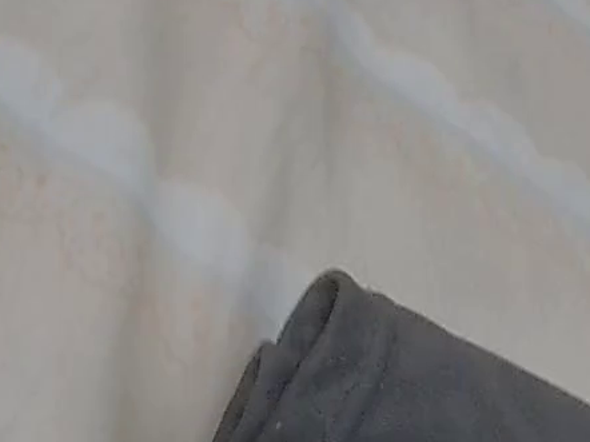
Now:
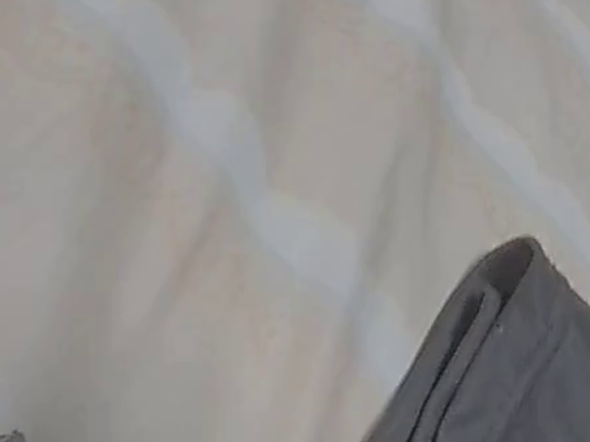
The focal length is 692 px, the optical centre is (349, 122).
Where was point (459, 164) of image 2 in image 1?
[363, 111]
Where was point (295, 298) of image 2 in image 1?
[190, 287]
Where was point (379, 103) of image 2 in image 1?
[264, 69]
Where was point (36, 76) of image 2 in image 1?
out of view
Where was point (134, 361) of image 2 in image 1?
[34, 379]
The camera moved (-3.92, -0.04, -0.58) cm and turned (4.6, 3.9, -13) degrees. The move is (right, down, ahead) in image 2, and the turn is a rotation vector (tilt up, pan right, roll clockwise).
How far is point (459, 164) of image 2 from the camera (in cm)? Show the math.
Match in image 1: (363, 111)
Lens distortion: small
With the camera's turn undone = (363, 111) rotated by (-4.6, -3.9, 13) degrees = (312, 164)
Shift in x = 312 - 459 = -147 px
Pixels from centre = 312 - 349 = -37 px
Depth = (focal length * move right - pixels from centre * move ahead) / shift = (692 * (-3.92) - (-37) * (-0.58)) / (-147) = (-2712.64 - 21.46) / (-147) = -2734.1 / (-147) = 18.6 cm
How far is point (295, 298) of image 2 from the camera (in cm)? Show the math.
Match in image 1: (190, 287)
Lens distortion: small
With the camera's turn undone = (190, 287) rotated by (-4.6, -3.9, 13) degrees = (95, 303)
Shift in x = 95 - 295 = -200 px
Pixels from centre = 95 - 349 = -254 px
Depth = (focal length * move right - pixels from centre * move ahead) / shift = (692 * (-3.92) - (-254) * (-0.58)) / (-200) = (-2712.64 - 147.32) / (-200) = -2859.96 / (-200) = 14.3 cm
